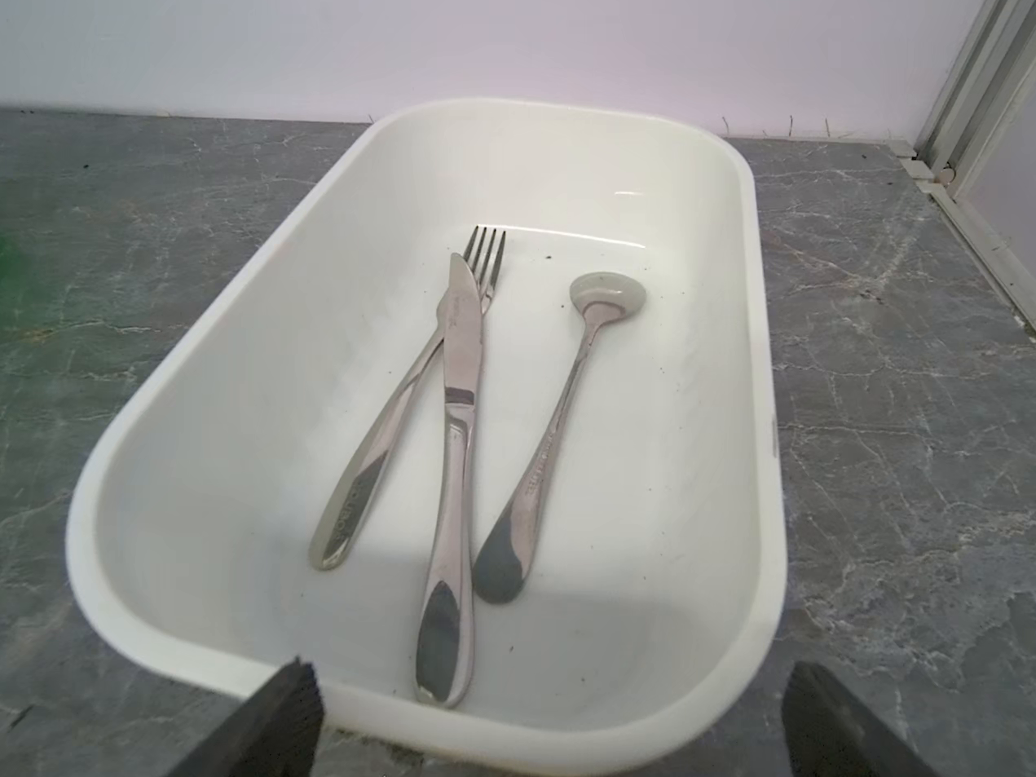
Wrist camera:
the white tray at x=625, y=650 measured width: 0.162 m
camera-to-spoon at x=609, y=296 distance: 0.264 m
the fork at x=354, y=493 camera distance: 0.195 m
